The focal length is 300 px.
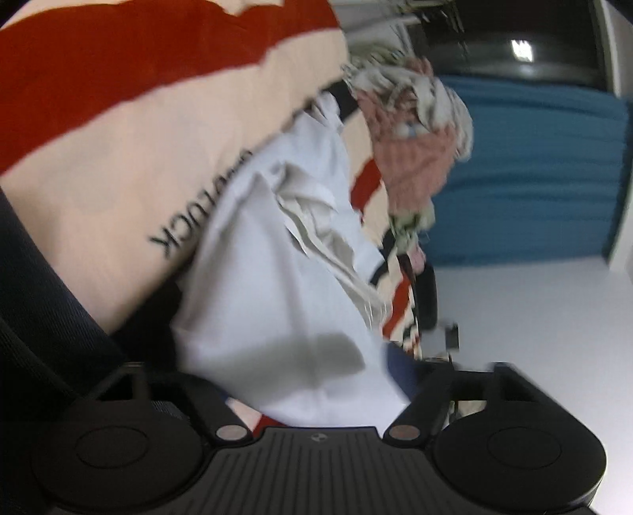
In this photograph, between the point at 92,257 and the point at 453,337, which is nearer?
the point at 92,257

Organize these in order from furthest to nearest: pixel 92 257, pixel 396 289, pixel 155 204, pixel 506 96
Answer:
pixel 506 96 → pixel 396 289 → pixel 155 204 → pixel 92 257

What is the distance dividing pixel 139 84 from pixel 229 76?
0.100m

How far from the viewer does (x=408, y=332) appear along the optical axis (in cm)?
100.9

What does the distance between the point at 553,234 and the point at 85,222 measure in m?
2.488

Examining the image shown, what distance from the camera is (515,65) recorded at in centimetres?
116.7

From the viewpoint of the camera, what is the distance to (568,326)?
1.489 metres

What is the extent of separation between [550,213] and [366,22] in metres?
1.730

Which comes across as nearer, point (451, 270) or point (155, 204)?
point (155, 204)

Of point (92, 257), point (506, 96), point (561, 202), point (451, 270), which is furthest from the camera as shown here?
point (451, 270)

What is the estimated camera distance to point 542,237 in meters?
1.777

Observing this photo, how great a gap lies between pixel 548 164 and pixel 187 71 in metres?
2.071

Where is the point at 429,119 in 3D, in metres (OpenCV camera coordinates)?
(0.460, -0.662, 1.091)

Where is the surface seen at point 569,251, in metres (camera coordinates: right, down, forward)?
(2.005, -0.185, 1.772)

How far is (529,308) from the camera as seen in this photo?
171.8cm

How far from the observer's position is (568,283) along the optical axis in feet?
5.551

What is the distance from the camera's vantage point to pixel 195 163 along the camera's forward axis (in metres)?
0.188

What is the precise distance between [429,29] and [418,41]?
0.113 metres

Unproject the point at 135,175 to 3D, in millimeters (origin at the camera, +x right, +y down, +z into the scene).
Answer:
(-110, -58, 143)

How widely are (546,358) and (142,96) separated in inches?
83.55

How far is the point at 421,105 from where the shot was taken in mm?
1055

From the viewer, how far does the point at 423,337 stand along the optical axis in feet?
6.193
